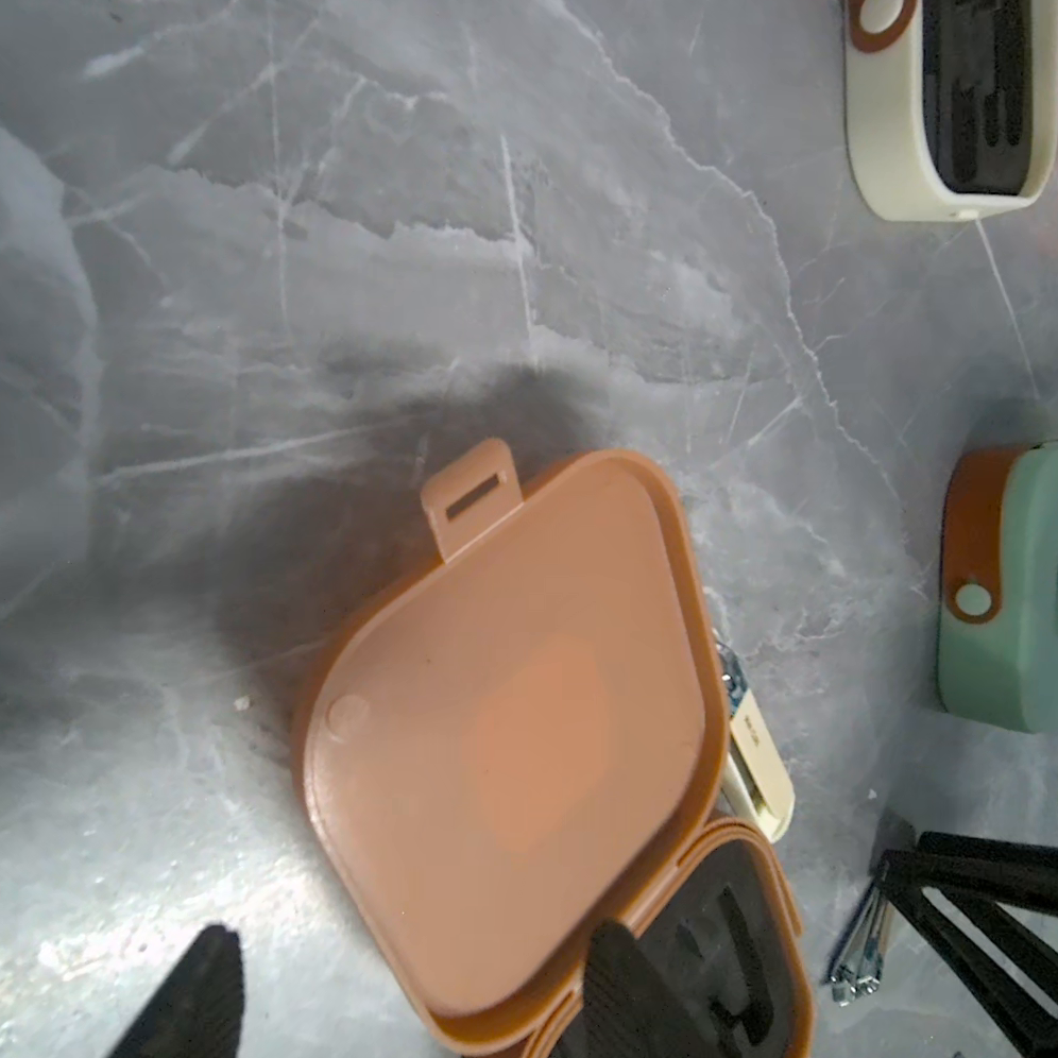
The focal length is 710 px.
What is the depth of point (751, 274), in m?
0.21
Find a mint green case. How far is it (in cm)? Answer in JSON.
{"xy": [1029, 664], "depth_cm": 27.4}
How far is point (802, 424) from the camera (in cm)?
22.9
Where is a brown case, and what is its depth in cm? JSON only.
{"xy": [512, 717], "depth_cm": 15.2}
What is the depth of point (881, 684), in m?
0.27
